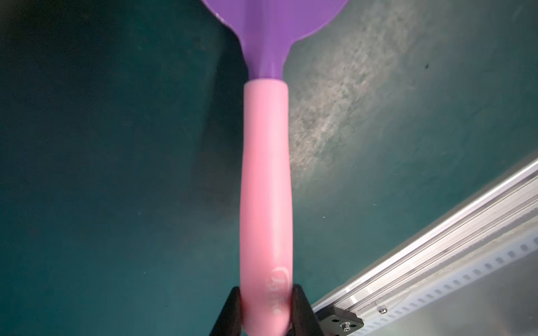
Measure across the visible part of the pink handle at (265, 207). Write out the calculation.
Physical span ≈ 2.1 cm
Edge pixels: (240, 207), (291, 207)
Span in pixels = 291 - 240 = 51 px
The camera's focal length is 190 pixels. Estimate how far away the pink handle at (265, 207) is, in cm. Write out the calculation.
Distance = focal length × physical span / span in pixels = 190 × 2.1 / 51 = 7.8 cm
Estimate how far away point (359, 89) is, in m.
0.099
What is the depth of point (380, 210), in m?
0.153
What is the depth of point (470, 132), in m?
0.121
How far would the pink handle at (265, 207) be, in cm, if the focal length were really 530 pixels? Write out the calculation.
Distance = focal length × physical span / span in pixels = 530 × 2.1 / 51 = 21.8 cm
